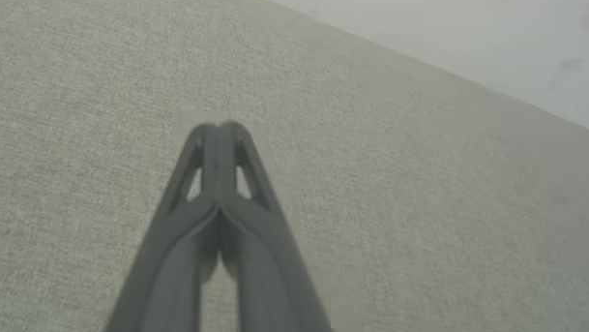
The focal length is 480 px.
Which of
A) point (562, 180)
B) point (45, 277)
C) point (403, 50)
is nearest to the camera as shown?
point (45, 277)

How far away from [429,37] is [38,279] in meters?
0.753

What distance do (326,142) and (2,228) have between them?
0.203 meters

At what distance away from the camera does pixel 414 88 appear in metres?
0.468

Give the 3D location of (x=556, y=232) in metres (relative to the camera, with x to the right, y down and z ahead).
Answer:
(0.197, 0.049, 0.393)

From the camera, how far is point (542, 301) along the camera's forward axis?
0.326m

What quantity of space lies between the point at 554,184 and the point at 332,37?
0.790ft

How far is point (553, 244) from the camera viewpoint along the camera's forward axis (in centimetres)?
37.9

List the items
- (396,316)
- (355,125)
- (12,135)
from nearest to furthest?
1. (12,135)
2. (396,316)
3. (355,125)

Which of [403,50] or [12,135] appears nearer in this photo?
[12,135]

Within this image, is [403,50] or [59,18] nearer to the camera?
[59,18]

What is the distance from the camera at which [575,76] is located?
94.2 cm

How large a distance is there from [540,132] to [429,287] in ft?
1.111

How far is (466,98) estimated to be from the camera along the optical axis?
20.25 inches

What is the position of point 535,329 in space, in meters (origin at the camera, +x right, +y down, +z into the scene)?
(0.139, 0.094, 0.306)

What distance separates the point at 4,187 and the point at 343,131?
0.224m

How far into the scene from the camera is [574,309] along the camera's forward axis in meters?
0.337

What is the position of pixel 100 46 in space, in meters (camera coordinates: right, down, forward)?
(-0.122, -0.074, 0.282)

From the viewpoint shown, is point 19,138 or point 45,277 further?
point 19,138

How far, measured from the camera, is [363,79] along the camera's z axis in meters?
0.426

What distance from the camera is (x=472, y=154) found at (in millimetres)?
418

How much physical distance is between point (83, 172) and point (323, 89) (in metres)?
0.214

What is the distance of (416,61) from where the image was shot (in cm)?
53.1
